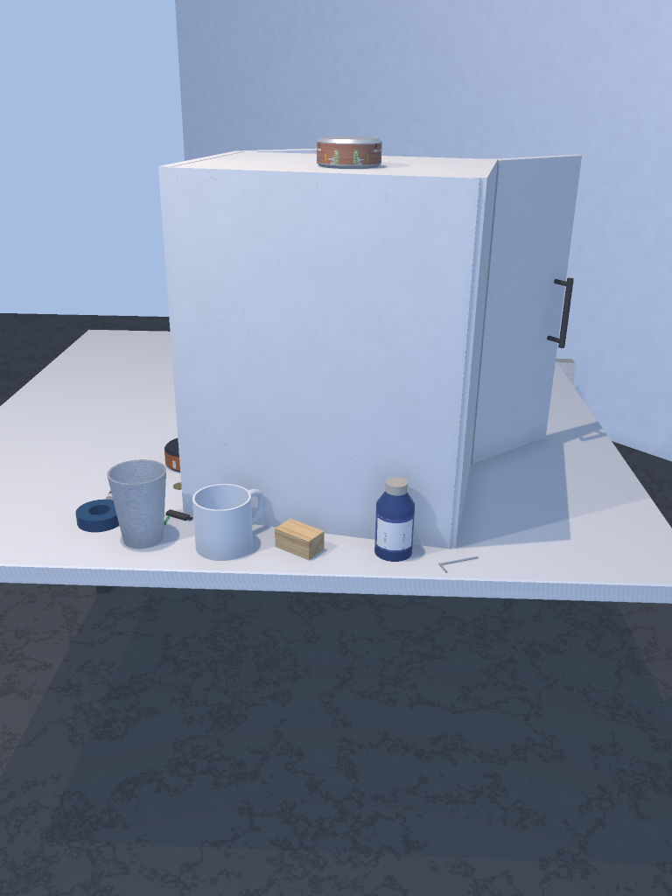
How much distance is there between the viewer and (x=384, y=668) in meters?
2.282

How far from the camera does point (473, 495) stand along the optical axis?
1.298 m

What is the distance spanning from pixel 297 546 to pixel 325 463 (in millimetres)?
122

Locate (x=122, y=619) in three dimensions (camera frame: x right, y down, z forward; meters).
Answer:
(-0.656, 0.527, 2.476)

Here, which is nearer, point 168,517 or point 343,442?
point 343,442

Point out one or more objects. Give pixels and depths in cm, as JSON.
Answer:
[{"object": "block", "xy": [299, 539], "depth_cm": 111.0}]

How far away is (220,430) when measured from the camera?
3.780ft

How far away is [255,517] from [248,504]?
70mm

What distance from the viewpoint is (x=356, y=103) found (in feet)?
14.582

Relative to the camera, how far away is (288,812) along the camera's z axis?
1.826 meters

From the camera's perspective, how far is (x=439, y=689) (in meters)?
2.206

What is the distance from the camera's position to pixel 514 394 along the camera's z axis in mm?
1408

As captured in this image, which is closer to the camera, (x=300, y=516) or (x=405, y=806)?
(x=300, y=516)

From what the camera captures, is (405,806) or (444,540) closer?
(444,540)

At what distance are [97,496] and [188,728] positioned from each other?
1.011 meters

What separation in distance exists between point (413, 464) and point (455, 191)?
361mm

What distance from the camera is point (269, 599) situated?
2583 millimetres

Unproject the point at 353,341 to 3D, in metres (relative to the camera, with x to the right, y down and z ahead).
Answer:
(0.023, -0.139, 1.055)
